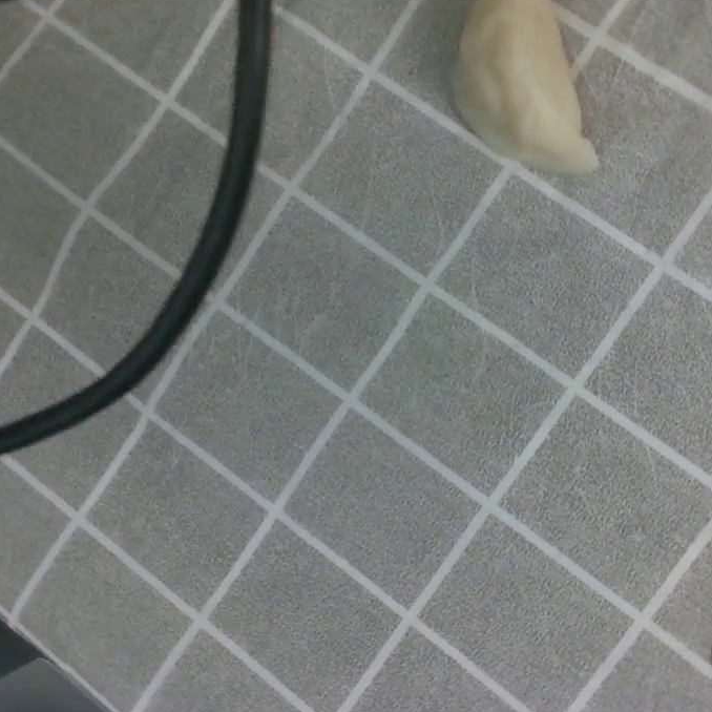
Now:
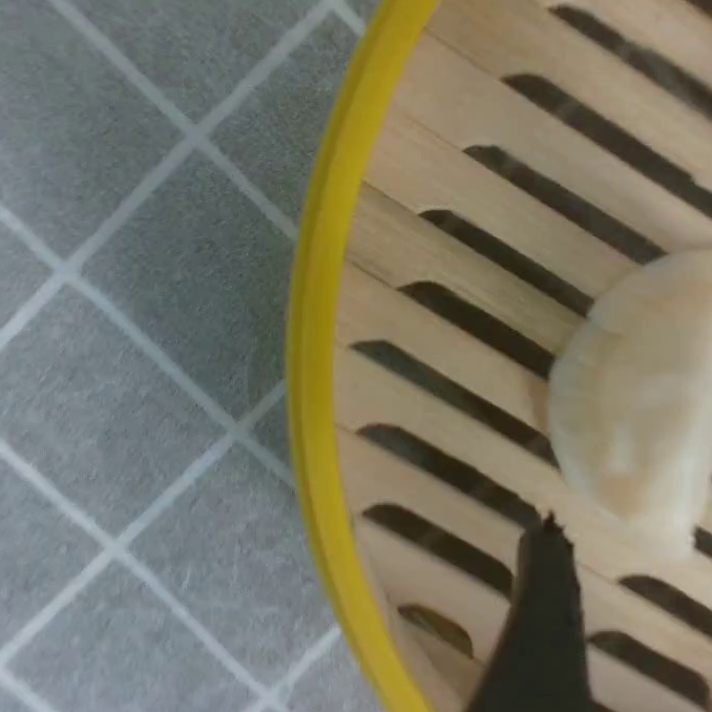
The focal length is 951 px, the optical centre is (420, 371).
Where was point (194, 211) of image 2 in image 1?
out of view
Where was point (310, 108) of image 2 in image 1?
out of view
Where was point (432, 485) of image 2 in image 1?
out of view
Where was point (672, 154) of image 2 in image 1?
out of view
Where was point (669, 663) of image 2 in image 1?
out of view
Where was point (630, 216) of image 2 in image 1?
out of view
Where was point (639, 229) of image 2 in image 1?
out of view
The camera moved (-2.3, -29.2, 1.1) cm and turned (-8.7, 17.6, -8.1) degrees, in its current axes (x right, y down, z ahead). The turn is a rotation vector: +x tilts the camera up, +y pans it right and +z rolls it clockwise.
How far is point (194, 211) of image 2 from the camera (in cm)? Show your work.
Same point in image 1: out of view, so can't triangulate
Depth ≈ 20.2 cm
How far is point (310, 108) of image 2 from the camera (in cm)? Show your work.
Same point in image 1: out of view, so can't triangulate
Depth ≈ 20.0 cm
